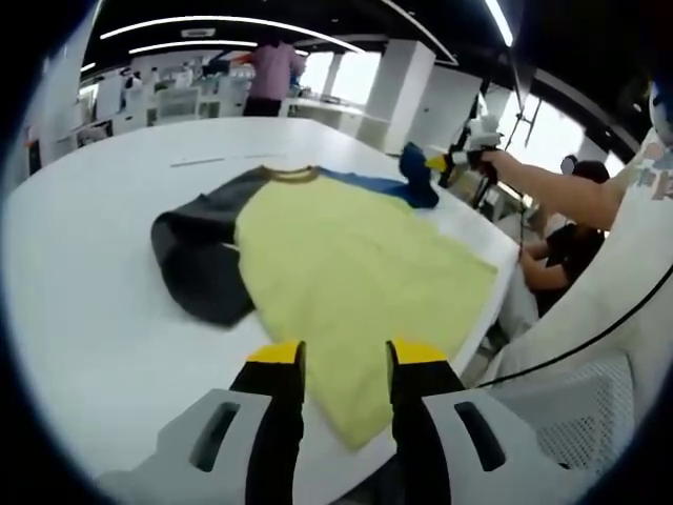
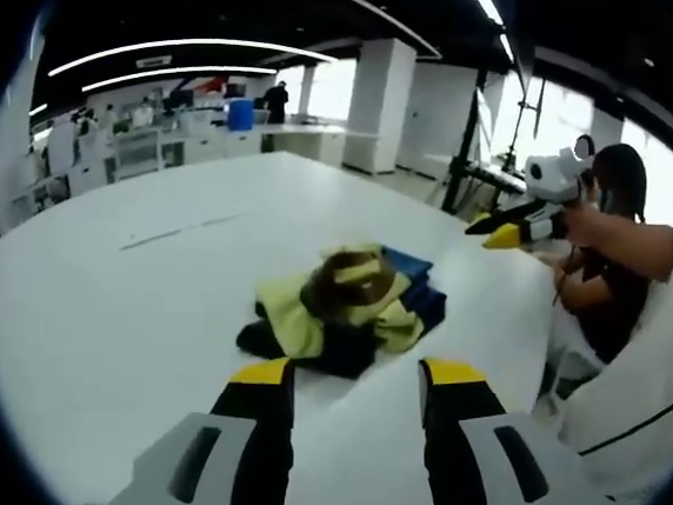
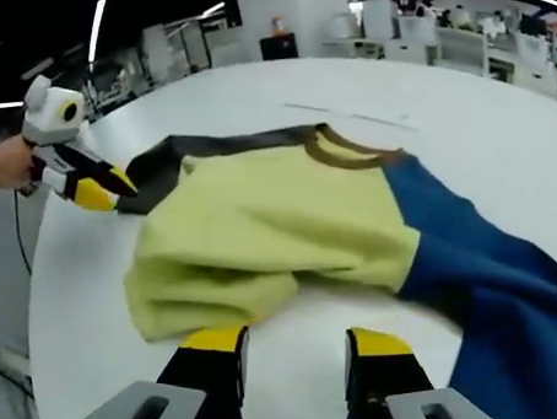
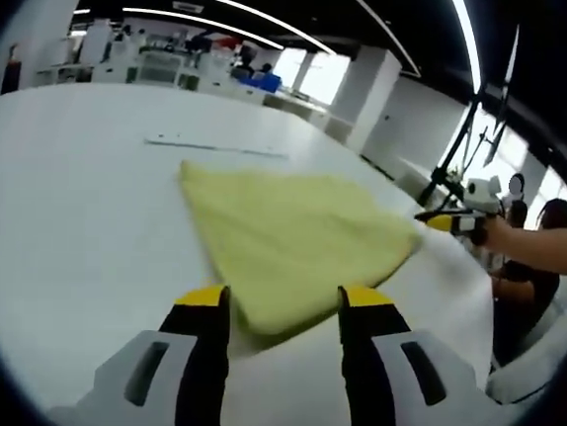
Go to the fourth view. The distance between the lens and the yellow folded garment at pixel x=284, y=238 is 21 centimeters.
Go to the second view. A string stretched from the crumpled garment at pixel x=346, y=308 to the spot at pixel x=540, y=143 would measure 424 centimeters.
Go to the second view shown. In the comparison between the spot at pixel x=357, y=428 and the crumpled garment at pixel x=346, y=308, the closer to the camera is the spot at pixel x=357, y=428.
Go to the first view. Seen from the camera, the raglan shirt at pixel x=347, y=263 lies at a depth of 27 centimeters.
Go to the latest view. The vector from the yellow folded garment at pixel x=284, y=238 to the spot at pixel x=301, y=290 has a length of 6 centimeters.
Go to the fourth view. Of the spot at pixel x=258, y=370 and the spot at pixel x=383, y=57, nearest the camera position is the spot at pixel x=258, y=370.
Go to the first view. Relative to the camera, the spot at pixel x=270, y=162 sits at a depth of 46 centimeters.
